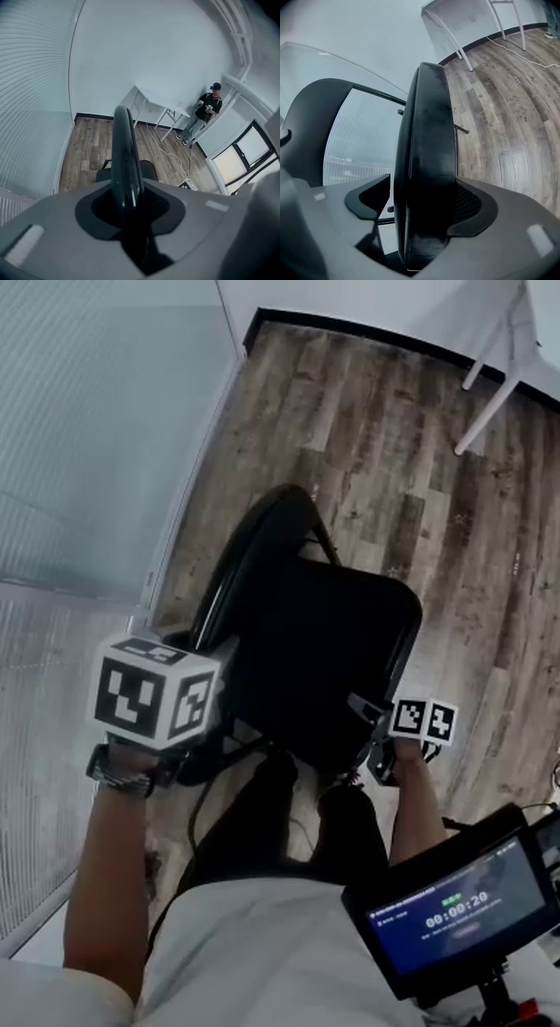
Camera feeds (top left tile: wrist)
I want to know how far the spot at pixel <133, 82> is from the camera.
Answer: 103.1 cm.
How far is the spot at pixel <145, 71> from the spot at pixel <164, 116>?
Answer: 100.4 cm.
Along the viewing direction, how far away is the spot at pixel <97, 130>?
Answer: 115.9 cm.
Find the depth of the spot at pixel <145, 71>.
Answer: 94.4 cm.
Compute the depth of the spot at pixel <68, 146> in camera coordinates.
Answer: 80.6 cm.
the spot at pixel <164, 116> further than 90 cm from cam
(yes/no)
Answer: Yes.
